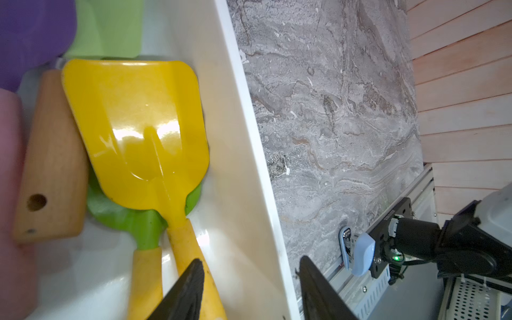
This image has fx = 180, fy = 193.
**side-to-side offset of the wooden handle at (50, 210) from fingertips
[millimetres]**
Around 90 millimetres left.

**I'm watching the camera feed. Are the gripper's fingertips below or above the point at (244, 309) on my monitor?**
In the 2D image, the gripper's fingertips are above the point at (244, 309).

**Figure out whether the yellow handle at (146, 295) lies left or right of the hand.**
The answer is left.

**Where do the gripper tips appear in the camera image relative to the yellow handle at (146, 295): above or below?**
In the camera image, the gripper tips are above the yellow handle at (146, 295).

